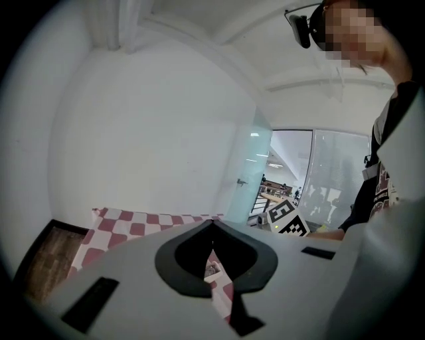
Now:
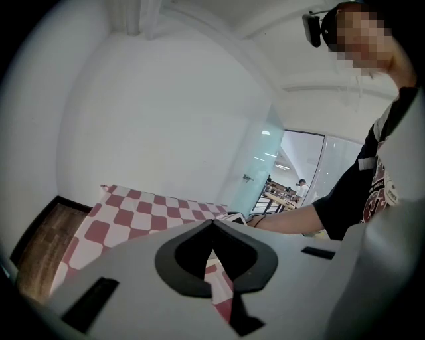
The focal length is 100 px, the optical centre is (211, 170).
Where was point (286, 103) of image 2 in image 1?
[271, 103]
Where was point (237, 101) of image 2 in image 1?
[222, 107]
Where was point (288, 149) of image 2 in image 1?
[278, 148]
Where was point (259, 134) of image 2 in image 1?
[248, 137]
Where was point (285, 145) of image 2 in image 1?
[275, 144]
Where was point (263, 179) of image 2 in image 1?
[258, 181]
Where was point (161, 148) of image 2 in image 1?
[150, 163]
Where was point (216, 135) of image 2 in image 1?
[204, 144]
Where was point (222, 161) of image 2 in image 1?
[214, 168]
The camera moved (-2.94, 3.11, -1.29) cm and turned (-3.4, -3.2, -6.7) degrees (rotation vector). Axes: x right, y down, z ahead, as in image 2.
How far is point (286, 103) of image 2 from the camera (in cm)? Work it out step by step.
Match in image 1: (271, 103)
Lens distortion: too large to triangulate
Depth ≈ 181.6 cm
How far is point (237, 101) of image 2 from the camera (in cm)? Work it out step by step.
Match in image 1: (222, 107)
Lens distortion: too large to triangulate
Depth ≈ 117.9 cm
